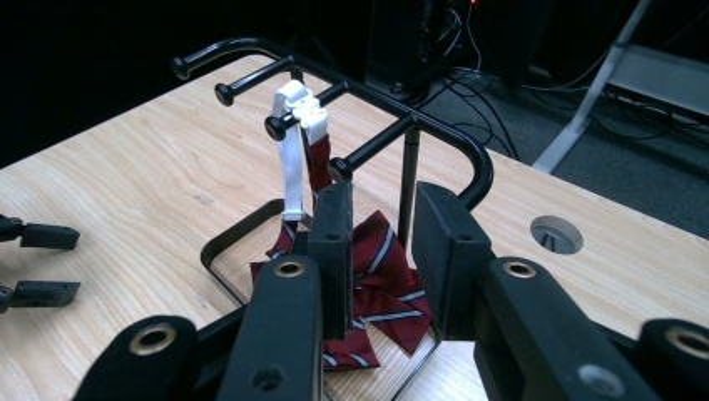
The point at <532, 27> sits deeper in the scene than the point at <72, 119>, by 0.51 m.
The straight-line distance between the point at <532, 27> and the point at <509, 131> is 0.42 m.
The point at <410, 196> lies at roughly 0.21 m from the camera.
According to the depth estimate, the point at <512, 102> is 1.73 m from the camera.
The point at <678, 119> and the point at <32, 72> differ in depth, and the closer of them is the point at <32, 72>.
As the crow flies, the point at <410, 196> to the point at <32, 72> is 0.91 m.
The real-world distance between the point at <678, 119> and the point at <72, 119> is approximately 2.24 m.
